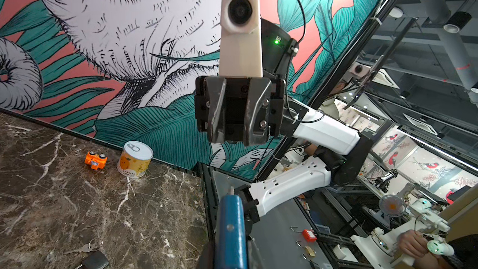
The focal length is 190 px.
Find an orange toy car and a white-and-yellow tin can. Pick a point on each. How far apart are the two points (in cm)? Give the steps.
Orange toy car: at (95, 159), depth ≈ 45.2 cm
White-and-yellow tin can: at (135, 158), depth ≈ 47.9 cm
Difference in the image plane ≈ 8.4 cm
Depth difference = 47.9 − 45.2 = 2.7 cm
Distance = √(difference in the image plane² + depth difference²) = √(8.4² + 2.7²) = 8.8 cm
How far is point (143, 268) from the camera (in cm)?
35.1
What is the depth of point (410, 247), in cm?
73.3
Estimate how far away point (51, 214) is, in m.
0.339
